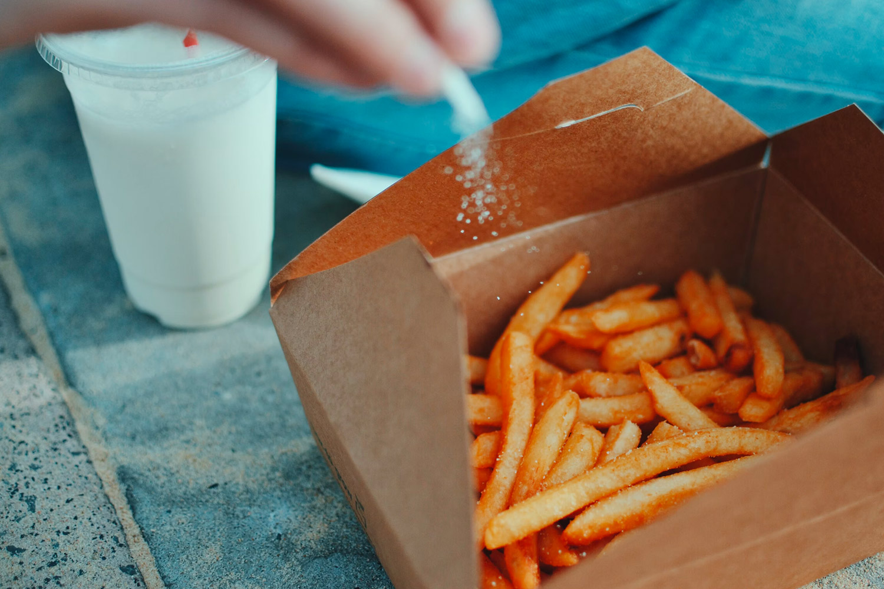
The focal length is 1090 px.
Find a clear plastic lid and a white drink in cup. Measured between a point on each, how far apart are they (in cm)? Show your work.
Clear plastic lid: pixel (146, 56), depth ≈ 41.6 cm
White drink in cup: pixel (178, 164), depth ≈ 41.7 cm
Difference across the image ≈ 4.2 cm
Depth difference = 41.7 − 41.6 = 0.1 cm
Total distance = √(difference across the image² + depth difference²) = √(4.2² + 0.1²) = 4.2 cm
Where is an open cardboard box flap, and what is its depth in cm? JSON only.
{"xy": [560, 162], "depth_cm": 39.3}
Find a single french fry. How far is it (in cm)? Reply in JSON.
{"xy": [622, 477], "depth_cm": 34.1}
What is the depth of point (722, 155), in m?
0.423
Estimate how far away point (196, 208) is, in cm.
43.4
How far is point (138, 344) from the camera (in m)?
0.471
